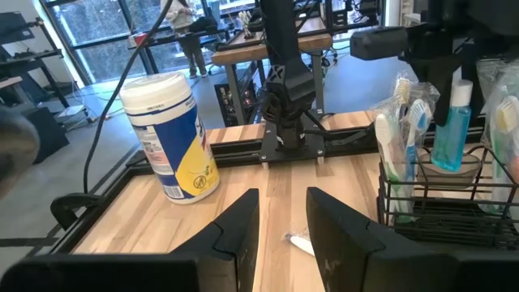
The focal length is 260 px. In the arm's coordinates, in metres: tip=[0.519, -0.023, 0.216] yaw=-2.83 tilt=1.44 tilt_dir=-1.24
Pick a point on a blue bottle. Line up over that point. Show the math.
Blue bottle: at (450, 129)
Where the gripper would land: below the picture
Error right in the picture ≈ 0.165 m
Error up in the picture ≈ 0.144 m
Picture right, in the arm's axes = (cos(yaw), sin(yaw)) = (cos(-2.83), sin(-2.83)) = (-0.952, -0.307)
Picture up, in the arm's axes = (-sin(yaw), cos(yaw)) = (0.307, -0.952)
Move = error right × picture right + error up × picture up = 0.165 × (-0.952, -0.307) + 0.144 × (0.307, -0.952) = (-0.113, -0.188) m
Goal = tip + move = (0.519, -0.023) + (-0.113, -0.188) = (0.406, -0.211) m
Distance to move = √((-0.113)² + (-0.188)²) = 0.219 m
Lined up already (within 0.02 m)? 0.219 ≥ 0.02, so no
